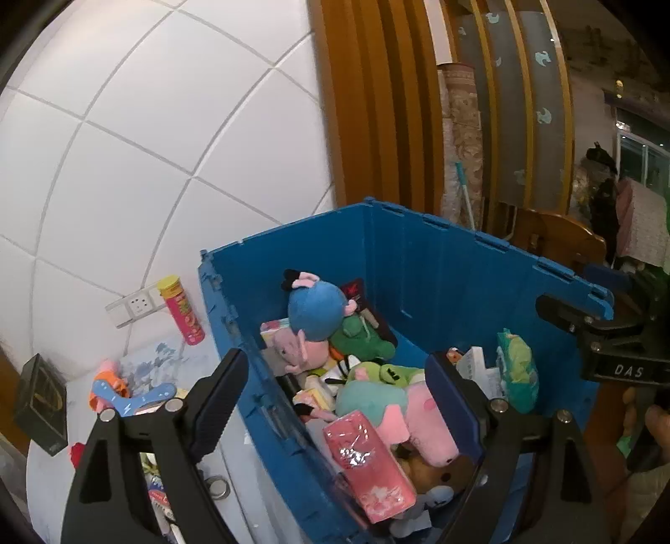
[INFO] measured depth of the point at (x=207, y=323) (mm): 744
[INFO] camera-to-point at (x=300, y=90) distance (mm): 642
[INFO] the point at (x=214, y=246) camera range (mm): 716
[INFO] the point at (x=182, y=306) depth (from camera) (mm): 604
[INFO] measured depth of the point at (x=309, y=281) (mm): 449
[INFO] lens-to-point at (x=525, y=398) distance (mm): 223
